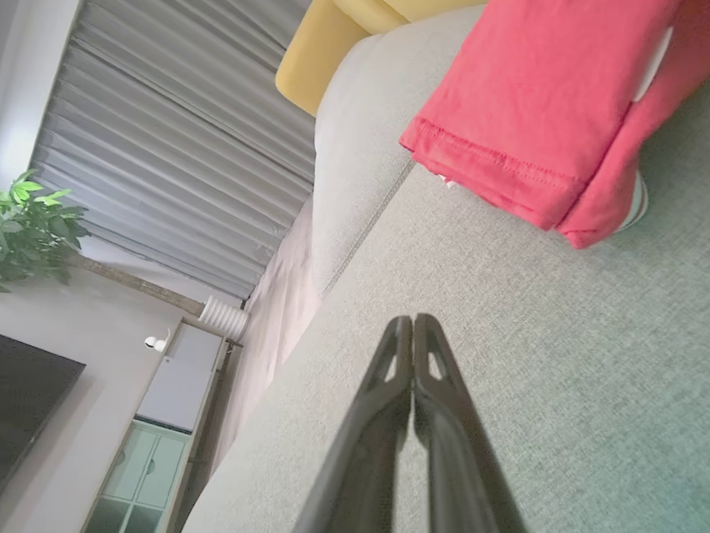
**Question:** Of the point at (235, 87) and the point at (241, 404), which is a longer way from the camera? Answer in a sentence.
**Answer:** The more distant is the point at (235, 87).

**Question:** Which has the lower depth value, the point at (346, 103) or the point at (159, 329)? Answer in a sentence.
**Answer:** It's the point at (346, 103).

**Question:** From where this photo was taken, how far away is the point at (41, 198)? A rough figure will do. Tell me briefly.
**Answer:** Around 329 centimetres.

